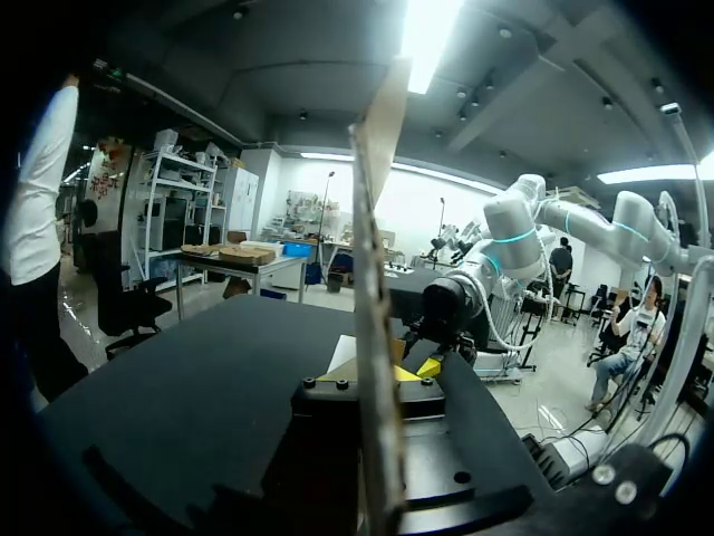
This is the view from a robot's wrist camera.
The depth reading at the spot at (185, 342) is 37 cm.
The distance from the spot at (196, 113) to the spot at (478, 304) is 396 cm.
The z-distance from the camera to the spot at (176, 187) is 199 cm.
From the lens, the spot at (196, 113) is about 207 cm away.
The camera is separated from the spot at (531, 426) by 104 cm.
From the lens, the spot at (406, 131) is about 395 cm away.
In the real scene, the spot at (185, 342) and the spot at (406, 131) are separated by 481 cm, point to point.
